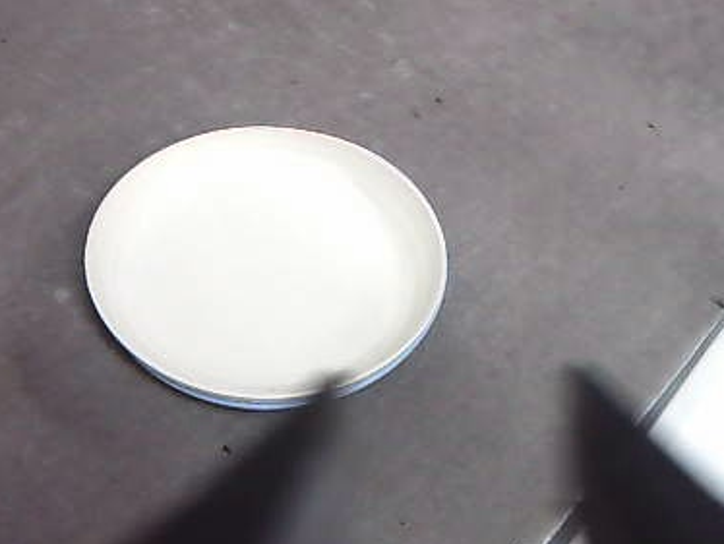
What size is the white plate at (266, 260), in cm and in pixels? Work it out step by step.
True size ≈ 21.0 cm
Opposite edges: (86, 268), (446, 268)
Apparent size = 446 - 86 = 360 px
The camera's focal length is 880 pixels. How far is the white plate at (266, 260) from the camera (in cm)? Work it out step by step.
Depth = focal length · true size / apparent size = 880 · 21.0 / 360 = 51.3 cm
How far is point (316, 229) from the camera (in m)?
0.556
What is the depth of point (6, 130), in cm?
57.5
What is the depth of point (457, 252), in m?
0.570
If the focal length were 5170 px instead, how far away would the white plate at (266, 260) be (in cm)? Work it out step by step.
Depth = focal length · true size / apparent size = 5170 · 21.0 / 360 = 301.6 cm
